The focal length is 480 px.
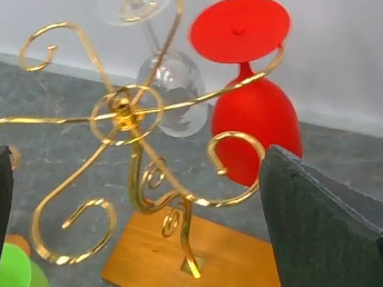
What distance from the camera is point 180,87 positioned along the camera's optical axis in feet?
1.62

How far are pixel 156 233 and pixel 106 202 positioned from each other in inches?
3.44

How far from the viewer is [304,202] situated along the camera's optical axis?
0.371ft

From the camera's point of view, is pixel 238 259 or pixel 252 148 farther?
pixel 238 259

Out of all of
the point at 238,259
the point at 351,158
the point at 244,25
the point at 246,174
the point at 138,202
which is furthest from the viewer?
the point at 351,158

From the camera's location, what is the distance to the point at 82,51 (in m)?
0.83

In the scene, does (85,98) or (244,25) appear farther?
(85,98)

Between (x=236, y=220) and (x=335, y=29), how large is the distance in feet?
0.90

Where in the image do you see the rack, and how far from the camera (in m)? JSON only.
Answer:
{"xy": [128, 116], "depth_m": 0.362}

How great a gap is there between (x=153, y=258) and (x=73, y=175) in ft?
0.59

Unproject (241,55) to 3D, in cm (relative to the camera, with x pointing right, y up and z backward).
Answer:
(3.5, 6.4, -34.9)

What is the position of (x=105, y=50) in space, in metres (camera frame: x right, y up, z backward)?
(-0.150, 0.161, -0.811)

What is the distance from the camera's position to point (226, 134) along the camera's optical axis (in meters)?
0.42

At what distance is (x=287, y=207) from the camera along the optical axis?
0.409 feet

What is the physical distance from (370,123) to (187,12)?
0.30 meters

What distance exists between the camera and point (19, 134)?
804 mm

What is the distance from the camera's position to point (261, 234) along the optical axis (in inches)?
25.04

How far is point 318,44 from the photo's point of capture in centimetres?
63.1
